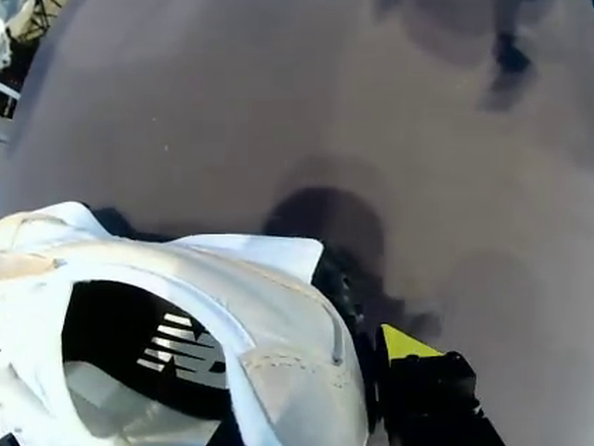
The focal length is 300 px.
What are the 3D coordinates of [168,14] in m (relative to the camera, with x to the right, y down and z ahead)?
(-0.117, -0.167, 0.183)

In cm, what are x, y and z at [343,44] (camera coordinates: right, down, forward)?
(2.5, -11.6, 16.5)

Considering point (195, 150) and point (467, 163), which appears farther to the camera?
point (195, 150)

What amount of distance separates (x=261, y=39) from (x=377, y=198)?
0.433ft

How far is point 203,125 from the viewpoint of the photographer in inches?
6.99

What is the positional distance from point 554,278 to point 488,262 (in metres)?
0.063

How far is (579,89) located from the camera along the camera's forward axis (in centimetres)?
13.8

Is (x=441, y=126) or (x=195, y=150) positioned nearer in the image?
(x=441, y=126)

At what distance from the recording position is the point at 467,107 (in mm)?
154

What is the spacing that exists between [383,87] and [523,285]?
0.527ft

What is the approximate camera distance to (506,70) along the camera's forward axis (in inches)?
5.86

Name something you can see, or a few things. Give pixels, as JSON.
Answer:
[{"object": "shoe", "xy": [156, 351]}]

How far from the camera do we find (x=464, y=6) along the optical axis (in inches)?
5.97

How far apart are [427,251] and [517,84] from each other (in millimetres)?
139

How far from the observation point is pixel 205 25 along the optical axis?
17.8cm

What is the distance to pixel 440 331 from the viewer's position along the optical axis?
16.0 cm

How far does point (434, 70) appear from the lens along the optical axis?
0.515 feet
